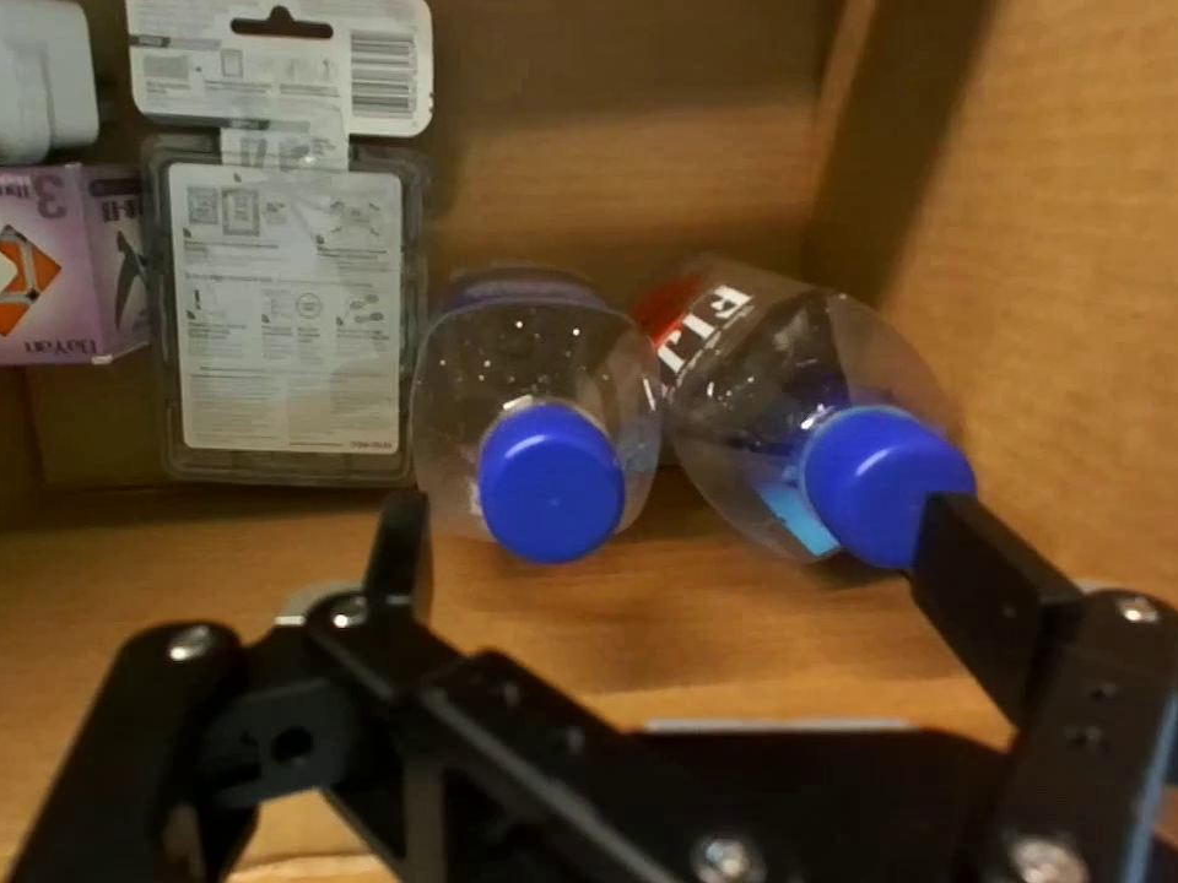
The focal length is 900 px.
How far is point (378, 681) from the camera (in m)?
0.100
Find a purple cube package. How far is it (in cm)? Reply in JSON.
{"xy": [12, 240], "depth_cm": 27.4}
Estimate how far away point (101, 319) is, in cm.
28.3
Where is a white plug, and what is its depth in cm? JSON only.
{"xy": [1, 47], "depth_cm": 26.4}
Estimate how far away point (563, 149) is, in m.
0.332
